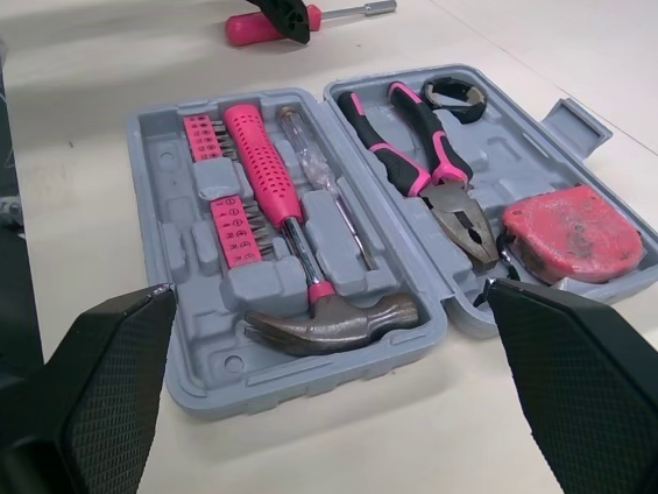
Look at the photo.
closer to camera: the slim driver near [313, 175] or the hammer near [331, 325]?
It looks like the hammer is nearer.
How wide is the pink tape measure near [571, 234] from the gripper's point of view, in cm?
Around 6.0cm, I'd say.
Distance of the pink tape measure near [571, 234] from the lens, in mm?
Somewhere near 228mm.
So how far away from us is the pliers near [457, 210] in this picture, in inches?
Depth: 9.7in.
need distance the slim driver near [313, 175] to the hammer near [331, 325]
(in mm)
Just about 99mm.
